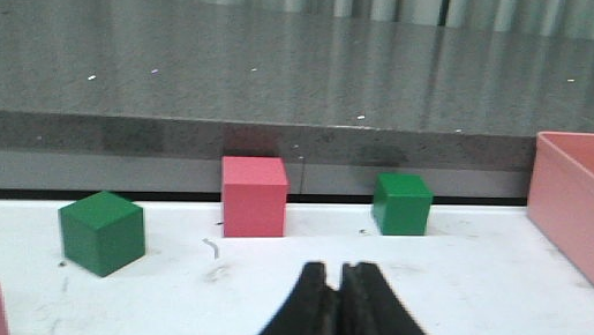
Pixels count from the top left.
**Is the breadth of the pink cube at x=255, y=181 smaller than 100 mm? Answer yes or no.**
yes

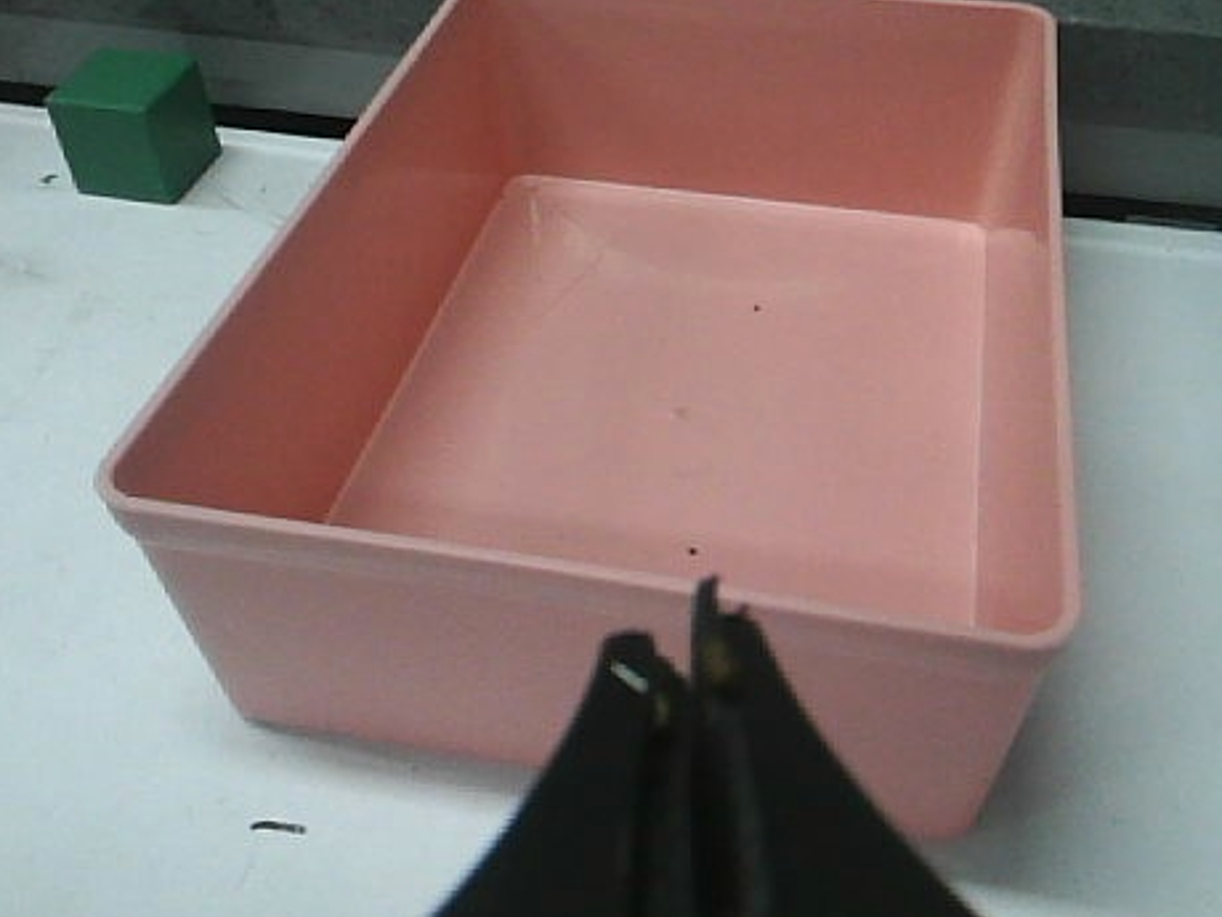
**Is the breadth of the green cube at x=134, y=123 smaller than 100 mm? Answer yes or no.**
yes

